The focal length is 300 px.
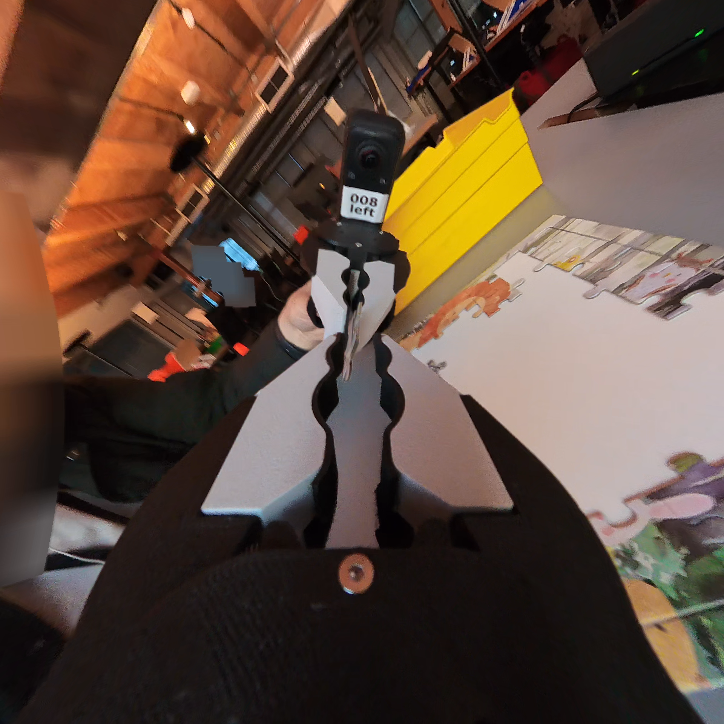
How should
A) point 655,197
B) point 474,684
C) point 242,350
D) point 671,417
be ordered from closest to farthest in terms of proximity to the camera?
point 474,684, point 671,417, point 655,197, point 242,350

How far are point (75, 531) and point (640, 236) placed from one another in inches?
22.18

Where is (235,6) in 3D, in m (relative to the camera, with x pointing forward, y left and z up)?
(4.138, 1.724, 4.837)

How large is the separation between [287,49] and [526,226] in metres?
6.937

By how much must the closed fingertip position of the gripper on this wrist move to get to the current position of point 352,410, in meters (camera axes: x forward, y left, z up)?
(0.182, 0.009, -0.067)

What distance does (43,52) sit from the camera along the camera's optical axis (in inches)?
81.99

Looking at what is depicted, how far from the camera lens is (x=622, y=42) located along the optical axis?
32.8cm

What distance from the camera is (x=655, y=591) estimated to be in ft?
0.341

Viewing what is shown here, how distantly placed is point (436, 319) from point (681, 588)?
26.2 centimetres

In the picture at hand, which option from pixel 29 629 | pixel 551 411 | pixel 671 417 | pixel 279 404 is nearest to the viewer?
pixel 279 404

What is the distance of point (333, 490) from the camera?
0.267 m

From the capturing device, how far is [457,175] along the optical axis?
333mm

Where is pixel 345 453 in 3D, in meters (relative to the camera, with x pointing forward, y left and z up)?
(0.290, 0.016, -0.088)

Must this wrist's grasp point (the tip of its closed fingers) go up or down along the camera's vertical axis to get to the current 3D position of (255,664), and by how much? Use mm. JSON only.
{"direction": "down", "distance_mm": 54}

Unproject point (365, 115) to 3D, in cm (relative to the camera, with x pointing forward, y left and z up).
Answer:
(21.5, -0.2, 17.4)

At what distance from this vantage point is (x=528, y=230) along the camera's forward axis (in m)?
0.309

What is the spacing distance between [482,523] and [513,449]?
2.3 centimetres

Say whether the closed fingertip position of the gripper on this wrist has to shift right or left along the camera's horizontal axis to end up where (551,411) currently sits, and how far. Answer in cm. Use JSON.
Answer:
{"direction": "right", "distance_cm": 10.8}

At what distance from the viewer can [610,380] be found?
15.8cm

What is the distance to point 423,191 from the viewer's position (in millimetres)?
337

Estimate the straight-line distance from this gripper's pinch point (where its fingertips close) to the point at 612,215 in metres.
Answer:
0.236

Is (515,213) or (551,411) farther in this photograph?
(515,213)

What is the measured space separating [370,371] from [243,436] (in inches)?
11.30

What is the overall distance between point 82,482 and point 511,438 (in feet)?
1.536

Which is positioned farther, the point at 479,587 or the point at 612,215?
the point at 612,215

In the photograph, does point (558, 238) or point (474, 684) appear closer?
point (474, 684)

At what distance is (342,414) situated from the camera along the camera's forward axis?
1.131 ft
